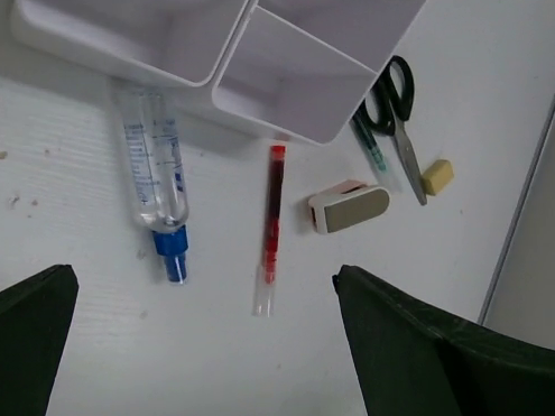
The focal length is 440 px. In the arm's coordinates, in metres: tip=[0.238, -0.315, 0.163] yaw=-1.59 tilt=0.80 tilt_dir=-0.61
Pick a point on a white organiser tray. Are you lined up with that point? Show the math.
White organiser tray: at (270, 39)
Going straight down, the gripper lands at: (93, 198)
Error right in the picture ≈ 0.090 m
Error up in the picture ≈ 0.092 m
Picture right, in the arm's axes = (cos(yaw), sin(yaw)) = (cos(-1.59), sin(-1.59)) = (-0.019, -1.000)
Picture up, in the arm's axes = (-sin(yaw), cos(yaw)) = (1.000, -0.019)
Move = error right · picture right + error up · picture up = 0.090 · (-0.019, -1.000) + 0.092 · (1.000, -0.019) = (0.090, -0.092) m
New position = tip + move = (0.238, -0.315) + (0.090, -0.092) = (0.328, -0.407) m
Distance to move = √(0.090² + (-0.092)²) = 0.129 m
Lined up (within 0.02 m)? 0.129 ≥ 0.02, so no
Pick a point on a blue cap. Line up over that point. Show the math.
Blue cap: at (170, 246)
Going straight down, the gripper lands at: (93, 198)
Error right in the picture ≈ 0.043 m
Error up in the picture ≈ -0.033 m
Picture right, in the arm's axes = (cos(yaw), sin(yaw)) = (cos(-1.59), sin(-1.59)) = (-0.019, -1.000)
Picture up, in the arm's axes = (-sin(yaw), cos(yaw)) = (1.000, -0.019)
Move = error right · picture right + error up · picture up = 0.043 · (-0.019, -1.000) + (-0.033) · (1.000, -0.019) = (-0.034, -0.042) m
New position = tip + move = (0.238, -0.315) + (-0.034, -0.042) = (0.204, -0.357) m
Distance to move = √((-0.034)² + (-0.042)²) = 0.054 m
Already lined up (within 0.02 m)? 0.054 ≥ 0.02, so no
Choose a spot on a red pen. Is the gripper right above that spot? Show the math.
Red pen: at (268, 266)
Going straight down, the gripper lands at: (93, 198)
Error right in the picture ≈ 0.135 m
Error up in the picture ≈ -0.070 m
Picture right, in the arm's axes = (cos(yaw), sin(yaw)) = (cos(-1.59), sin(-1.59)) = (-0.019, -1.000)
Picture up, in the arm's axes = (-sin(yaw), cos(yaw)) = (1.000, -0.019)
Move = error right · picture right + error up · picture up = 0.135 · (-0.019, -1.000) + (-0.070) · (1.000, -0.019) = (-0.073, -0.134) m
New position = tip + move = (0.238, -0.315) + (-0.073, -0.134) = (0.165, -0.449) m
Distance to move = √((-0.073)² + (-0.134)²) = 0.153 m
Lined up (within 0.02 m)? 0.153 ≥ 0.02, so no
